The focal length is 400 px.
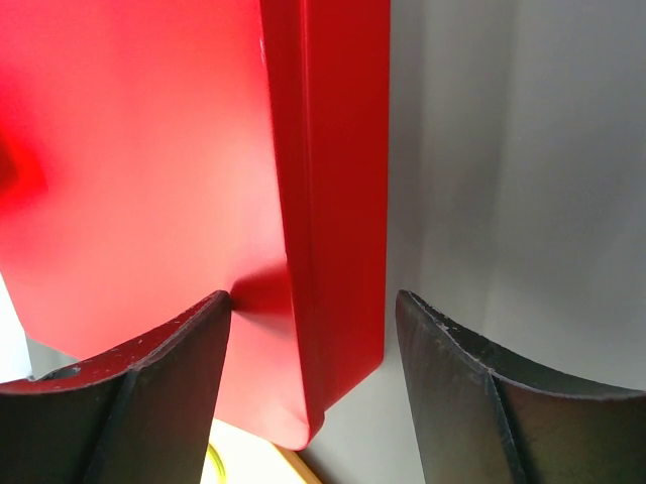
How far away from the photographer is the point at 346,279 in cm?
15.9

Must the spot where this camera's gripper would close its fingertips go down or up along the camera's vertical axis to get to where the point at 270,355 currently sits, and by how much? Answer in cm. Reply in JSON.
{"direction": "down", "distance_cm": 2.2}

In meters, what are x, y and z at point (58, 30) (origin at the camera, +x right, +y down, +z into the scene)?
(-0.104, -0.084, 0.154)

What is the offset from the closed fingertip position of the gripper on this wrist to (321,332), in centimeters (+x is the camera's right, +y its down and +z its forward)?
(0.3, 1.3, 0.1)

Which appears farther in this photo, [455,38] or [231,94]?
[455,38]

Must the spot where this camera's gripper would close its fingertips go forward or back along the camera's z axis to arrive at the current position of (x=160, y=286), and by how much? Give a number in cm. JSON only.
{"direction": "forward", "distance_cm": 2.7}

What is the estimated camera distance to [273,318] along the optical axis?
0.475 ft

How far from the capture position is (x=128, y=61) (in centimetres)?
14.5

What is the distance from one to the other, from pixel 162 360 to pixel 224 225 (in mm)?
67

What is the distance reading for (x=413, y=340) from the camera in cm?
12.4

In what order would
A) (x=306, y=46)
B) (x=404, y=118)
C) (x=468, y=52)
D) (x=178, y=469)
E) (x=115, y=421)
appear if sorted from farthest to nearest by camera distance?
(x=404, y=118), (x=468, y=52), (x=306, y=46), (x=178, y=469), (x=115, y=421)

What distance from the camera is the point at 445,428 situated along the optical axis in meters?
0.09

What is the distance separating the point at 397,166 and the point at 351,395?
12.7cm

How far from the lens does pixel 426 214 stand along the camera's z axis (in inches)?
6.64

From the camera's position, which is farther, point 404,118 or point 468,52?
point 404,118

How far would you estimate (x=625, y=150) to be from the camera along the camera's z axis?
12.3cm

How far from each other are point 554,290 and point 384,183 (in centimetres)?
7.8

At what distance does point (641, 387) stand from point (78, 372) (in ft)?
0.55

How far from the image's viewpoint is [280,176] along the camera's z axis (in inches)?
4.89

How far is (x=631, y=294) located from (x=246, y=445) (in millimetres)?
263

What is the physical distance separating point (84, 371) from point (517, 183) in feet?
0.47

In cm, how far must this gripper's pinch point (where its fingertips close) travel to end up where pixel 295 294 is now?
1.4

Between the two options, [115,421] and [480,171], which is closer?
[115,421]

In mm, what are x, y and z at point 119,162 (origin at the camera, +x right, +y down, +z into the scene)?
(-86, -35, 167)

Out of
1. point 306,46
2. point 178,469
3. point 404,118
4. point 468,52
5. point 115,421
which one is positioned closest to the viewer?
point 115,421

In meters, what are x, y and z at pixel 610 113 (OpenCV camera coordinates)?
(0.091, -0.042, 0.124)

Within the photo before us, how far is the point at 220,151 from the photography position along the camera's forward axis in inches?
5.28
